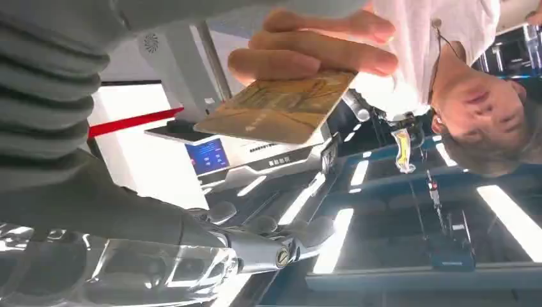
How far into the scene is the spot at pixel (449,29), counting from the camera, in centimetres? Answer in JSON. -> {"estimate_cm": 64.3}
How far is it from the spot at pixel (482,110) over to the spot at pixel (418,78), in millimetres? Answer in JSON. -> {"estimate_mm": 174}
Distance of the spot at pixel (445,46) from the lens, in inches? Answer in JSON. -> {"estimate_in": 25.4}
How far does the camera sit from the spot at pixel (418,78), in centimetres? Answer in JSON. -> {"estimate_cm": 67.0}
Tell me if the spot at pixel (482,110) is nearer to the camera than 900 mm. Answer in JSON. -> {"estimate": true}
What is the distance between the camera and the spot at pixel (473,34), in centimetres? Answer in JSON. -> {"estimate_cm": 63.7}
